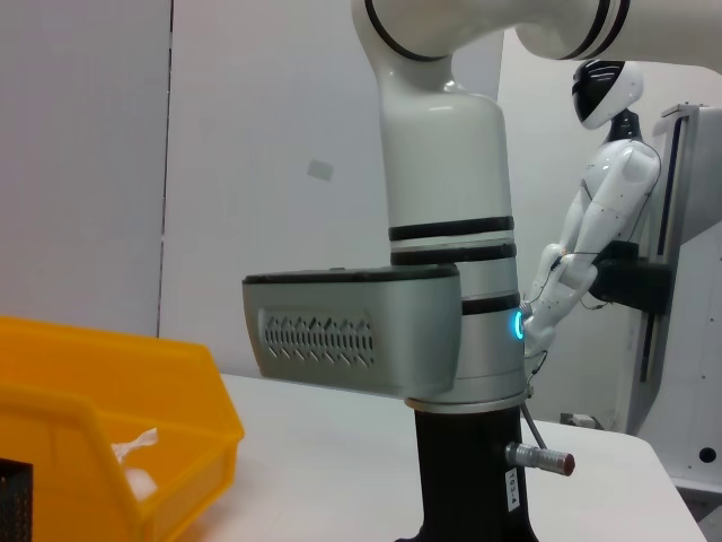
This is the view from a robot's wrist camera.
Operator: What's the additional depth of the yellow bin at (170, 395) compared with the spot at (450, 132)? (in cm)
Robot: It's 20.2 cm farther away.
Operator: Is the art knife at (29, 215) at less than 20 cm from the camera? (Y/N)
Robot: I can't spot any art knife.
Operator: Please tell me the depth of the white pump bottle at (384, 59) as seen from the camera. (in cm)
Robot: I don't see a white pump bottle.
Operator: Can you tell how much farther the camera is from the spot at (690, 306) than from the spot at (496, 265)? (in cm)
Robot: Looks like 159.2 cm.
